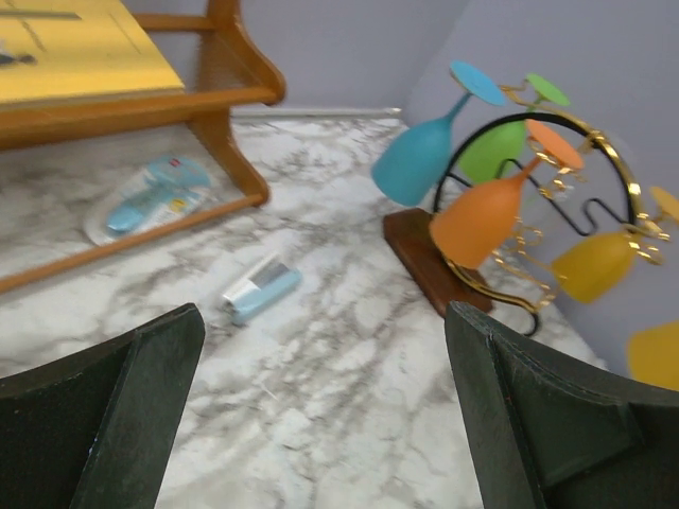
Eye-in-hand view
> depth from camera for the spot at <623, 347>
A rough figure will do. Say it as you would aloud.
Seventy-four centimetres
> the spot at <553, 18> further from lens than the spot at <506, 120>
Yep
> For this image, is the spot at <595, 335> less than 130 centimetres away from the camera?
Yep
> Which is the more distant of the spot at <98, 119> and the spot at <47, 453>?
The spot at <98, 119>
